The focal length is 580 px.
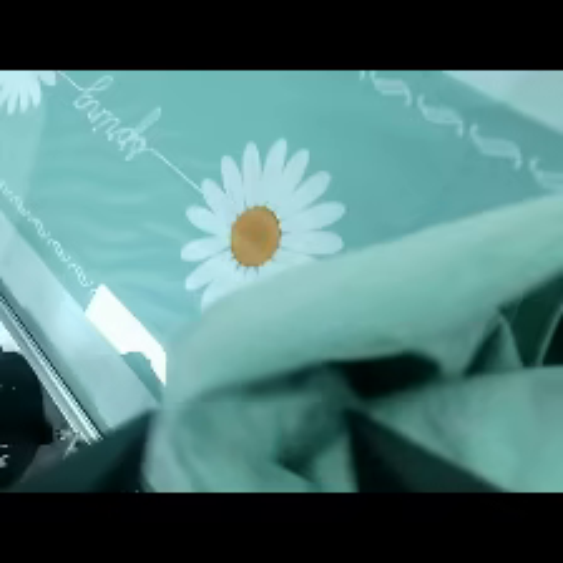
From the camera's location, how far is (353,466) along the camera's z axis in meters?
0.179

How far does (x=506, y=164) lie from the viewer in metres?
0.295

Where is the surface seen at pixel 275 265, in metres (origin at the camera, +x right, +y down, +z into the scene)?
(0.020, -0.031, 0.373)

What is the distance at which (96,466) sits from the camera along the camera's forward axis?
0.474ft

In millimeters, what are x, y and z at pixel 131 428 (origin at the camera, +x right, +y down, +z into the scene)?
(-34, 35, 174)

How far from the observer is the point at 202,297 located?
0.408 meters

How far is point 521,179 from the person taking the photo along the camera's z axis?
291 mm

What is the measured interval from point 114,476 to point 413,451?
8.0 cm

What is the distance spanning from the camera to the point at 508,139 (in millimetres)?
295

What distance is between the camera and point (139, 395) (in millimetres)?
438

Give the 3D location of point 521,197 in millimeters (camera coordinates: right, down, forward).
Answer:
(139, -58, 289)

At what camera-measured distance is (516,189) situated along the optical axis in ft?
0.957

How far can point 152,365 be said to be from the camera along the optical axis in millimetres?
432
